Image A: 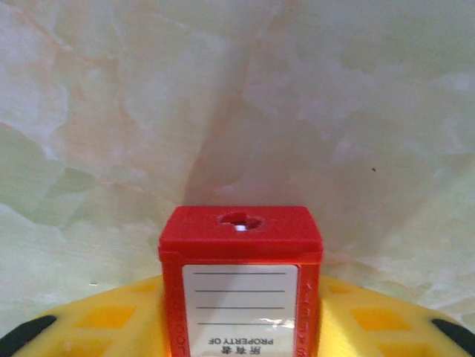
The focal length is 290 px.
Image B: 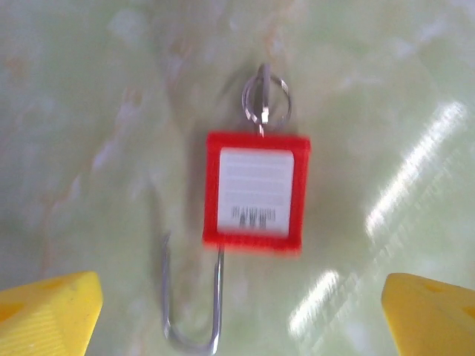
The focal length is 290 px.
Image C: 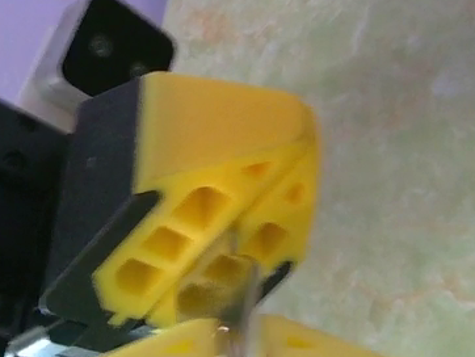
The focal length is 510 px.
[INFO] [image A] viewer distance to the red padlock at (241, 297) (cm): 6.9
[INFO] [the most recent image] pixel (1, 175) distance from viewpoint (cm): 13.8
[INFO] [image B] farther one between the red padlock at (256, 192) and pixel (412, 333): red padlock at (256, 192)
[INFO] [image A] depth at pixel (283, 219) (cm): 7.5
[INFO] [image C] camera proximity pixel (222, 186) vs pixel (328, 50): pixel (222, 186)
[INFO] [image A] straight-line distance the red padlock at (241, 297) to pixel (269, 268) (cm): 1.0
